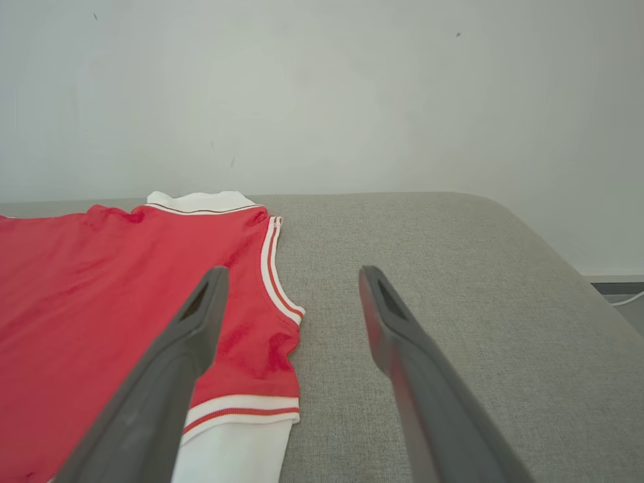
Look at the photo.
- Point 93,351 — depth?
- ~9.2 in
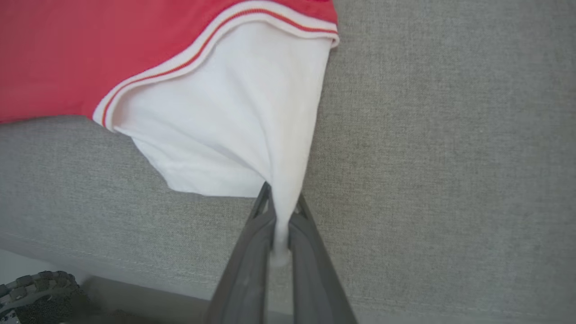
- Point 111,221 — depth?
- ~5.3 in
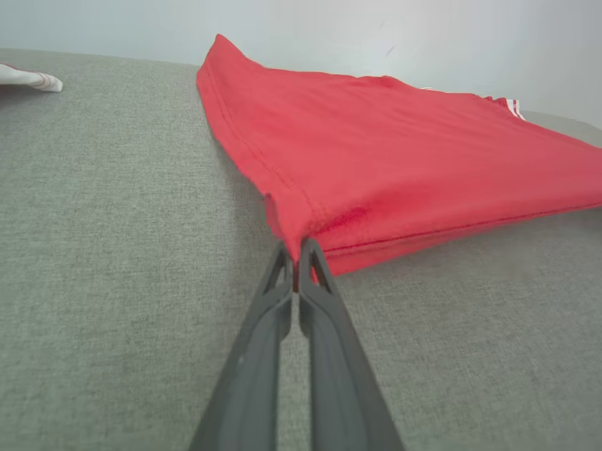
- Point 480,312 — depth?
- ~6.7 in
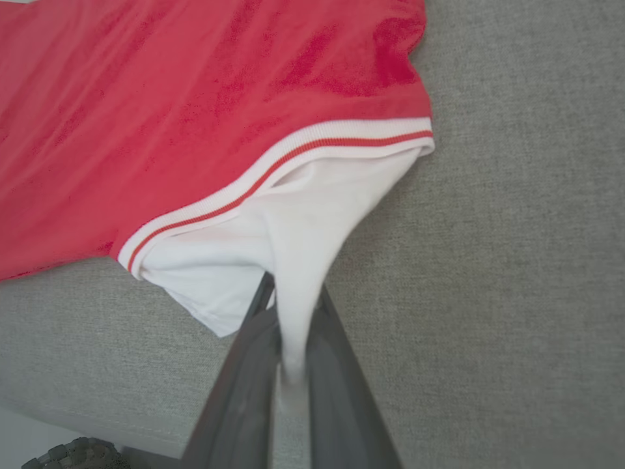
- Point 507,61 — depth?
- ~5.0 in
